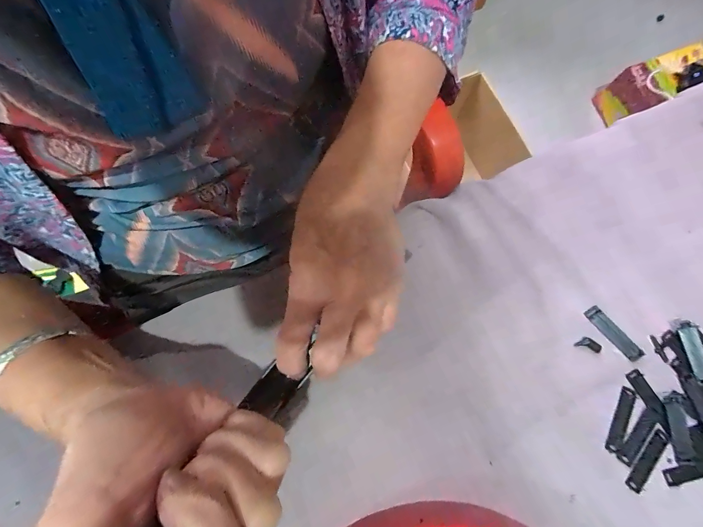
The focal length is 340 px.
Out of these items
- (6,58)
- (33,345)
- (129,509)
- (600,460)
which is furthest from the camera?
(600,460)

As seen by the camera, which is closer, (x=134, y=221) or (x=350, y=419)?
(x=350, y=419)

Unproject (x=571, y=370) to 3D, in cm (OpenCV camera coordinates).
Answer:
(16.0, 7.8, 24.6)

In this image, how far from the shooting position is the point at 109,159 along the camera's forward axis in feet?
0.659

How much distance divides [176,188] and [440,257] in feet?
0.672

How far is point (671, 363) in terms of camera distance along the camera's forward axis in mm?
248

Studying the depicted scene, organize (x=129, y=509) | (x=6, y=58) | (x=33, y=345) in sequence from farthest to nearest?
1. (x=33, y=345)
2. (x=6, y=58)
3. (x=129, y=509)

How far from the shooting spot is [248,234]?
297 millimetres

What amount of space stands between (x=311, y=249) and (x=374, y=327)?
0.204 ft

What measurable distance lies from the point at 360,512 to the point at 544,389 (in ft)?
0.505

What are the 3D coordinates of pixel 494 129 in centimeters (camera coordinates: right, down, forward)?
(28.7, -26.8, 67.6)

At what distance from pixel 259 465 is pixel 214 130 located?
19.1cm

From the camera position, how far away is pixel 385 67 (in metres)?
0.230

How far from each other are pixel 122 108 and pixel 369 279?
0.162m

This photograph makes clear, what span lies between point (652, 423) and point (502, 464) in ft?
0.374

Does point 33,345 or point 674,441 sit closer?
point 33,345

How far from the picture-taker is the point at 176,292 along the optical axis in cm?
34.6

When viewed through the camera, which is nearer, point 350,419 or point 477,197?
point 350,419

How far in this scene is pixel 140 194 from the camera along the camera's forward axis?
0.243 metres

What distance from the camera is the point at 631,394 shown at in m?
0.245

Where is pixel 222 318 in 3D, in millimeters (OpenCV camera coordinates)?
(-97, 41, 253)

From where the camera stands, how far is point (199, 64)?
176mm

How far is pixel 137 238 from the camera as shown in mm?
278
